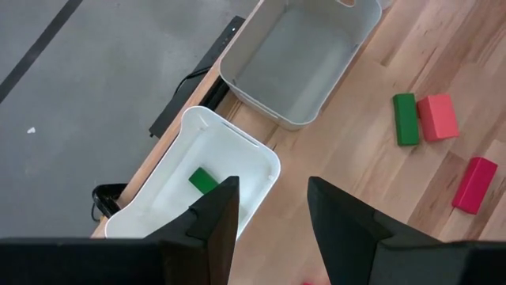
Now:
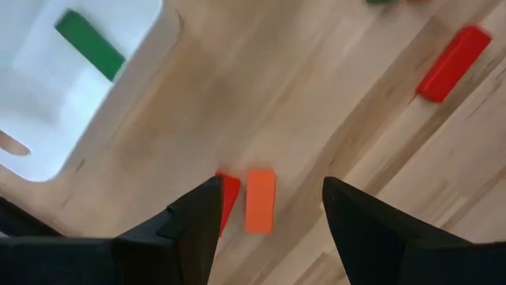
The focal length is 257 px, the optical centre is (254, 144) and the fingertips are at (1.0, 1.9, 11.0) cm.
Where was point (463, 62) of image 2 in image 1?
[483, 182]
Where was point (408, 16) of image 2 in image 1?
[431, 152]
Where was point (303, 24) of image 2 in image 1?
[357, 163]
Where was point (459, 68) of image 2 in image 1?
[481, 187]
